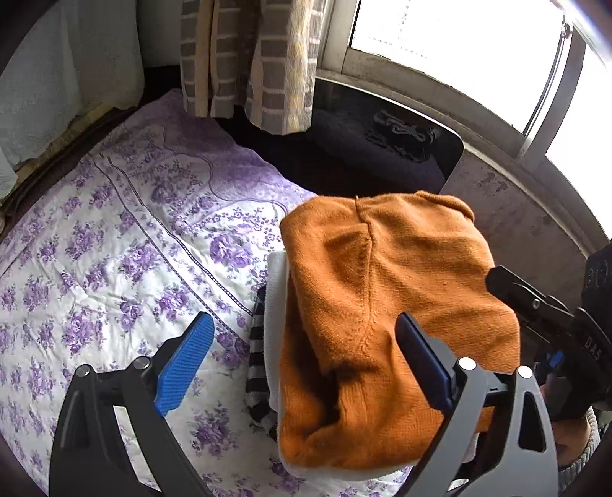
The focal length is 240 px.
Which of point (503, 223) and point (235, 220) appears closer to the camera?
point (235, 220)

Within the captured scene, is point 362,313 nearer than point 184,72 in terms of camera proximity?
Yes

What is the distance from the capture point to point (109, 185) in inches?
12.69

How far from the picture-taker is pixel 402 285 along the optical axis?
13.4 cm

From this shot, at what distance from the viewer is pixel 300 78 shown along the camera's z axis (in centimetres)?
27.8

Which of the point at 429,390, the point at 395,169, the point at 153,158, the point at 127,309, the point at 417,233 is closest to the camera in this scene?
the point at 429,390

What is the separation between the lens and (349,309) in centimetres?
12.6

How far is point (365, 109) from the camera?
38.7cm

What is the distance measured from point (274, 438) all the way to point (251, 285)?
185 millimetres

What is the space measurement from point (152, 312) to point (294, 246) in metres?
0.224

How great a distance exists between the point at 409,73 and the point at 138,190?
611 mm

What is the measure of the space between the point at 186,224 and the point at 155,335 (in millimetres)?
172

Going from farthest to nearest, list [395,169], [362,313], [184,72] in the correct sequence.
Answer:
[395,169] > [184,72] > [362,313]

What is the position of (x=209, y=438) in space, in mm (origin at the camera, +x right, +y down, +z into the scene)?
(-101, 203, 179)

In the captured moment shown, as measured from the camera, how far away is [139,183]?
35.4 cm

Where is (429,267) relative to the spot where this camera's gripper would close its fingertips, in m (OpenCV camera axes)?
(0.086, -0.024, 0.012)

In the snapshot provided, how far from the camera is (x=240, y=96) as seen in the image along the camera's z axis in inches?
13.76

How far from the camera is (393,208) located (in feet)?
0.560

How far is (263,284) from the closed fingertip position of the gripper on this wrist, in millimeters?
174

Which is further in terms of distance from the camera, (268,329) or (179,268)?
(179,268)

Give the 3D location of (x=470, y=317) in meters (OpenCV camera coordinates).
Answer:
(0.102, 0.041, 0.112)

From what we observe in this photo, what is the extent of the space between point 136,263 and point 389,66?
0.623m

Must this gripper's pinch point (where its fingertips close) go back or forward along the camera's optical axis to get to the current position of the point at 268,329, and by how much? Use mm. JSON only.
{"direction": "forward", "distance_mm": 43}

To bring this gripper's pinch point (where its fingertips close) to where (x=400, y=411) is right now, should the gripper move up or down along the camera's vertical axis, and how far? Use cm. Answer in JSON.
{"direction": "down", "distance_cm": 4.2}

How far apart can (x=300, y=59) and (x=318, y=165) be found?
309mm

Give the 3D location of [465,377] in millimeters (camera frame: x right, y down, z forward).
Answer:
(55, 43, 57)

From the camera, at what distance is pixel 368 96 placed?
1.185 ft
